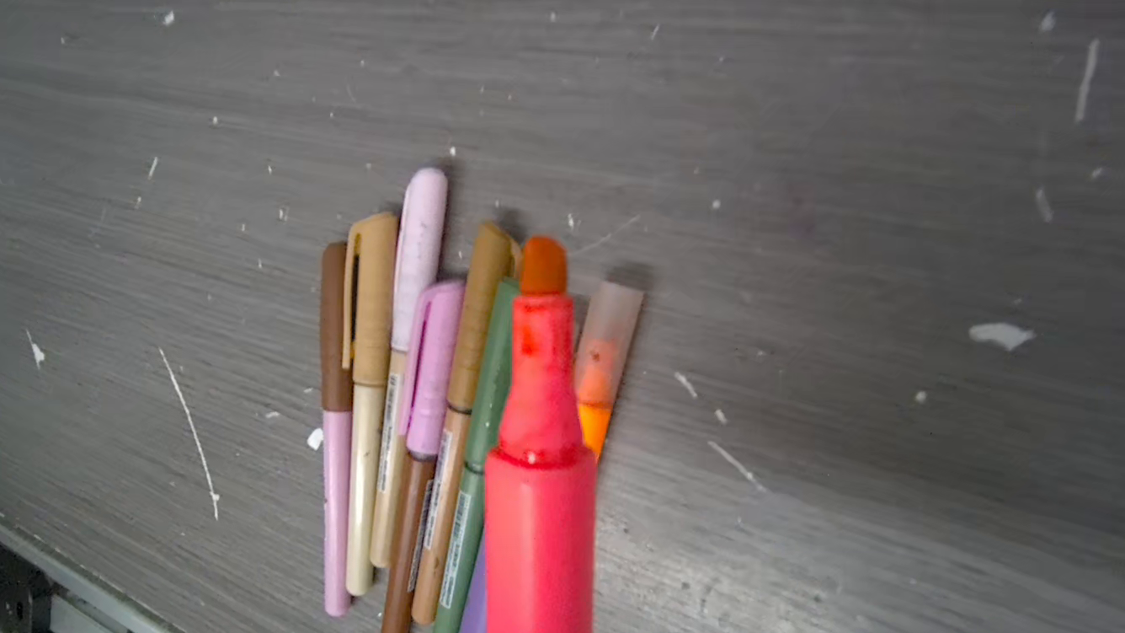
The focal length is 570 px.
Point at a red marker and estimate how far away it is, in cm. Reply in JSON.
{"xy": [541, 464], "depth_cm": 6.9}
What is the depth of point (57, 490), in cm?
30.8
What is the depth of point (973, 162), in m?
0.143
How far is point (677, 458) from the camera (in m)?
0.179
